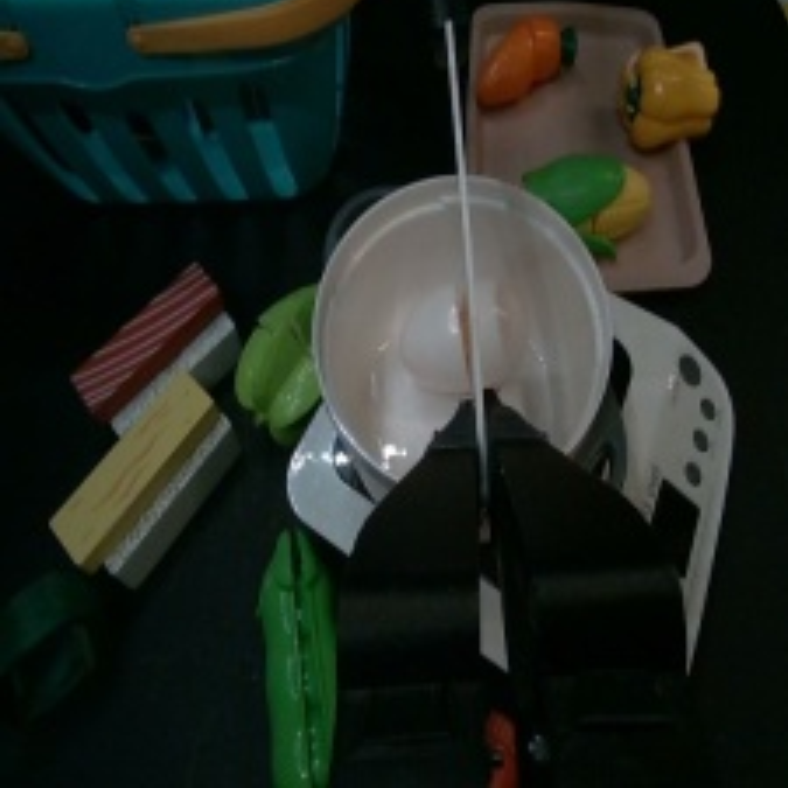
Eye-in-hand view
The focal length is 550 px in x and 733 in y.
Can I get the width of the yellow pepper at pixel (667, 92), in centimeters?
approximately 5.7 centimeters
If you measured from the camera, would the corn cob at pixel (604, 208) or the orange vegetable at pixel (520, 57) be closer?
the corn cob
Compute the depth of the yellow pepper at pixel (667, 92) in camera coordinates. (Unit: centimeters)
approximately 34.3 centimeters
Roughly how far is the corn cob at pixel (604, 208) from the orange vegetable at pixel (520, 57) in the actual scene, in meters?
approximately 0.112 meters
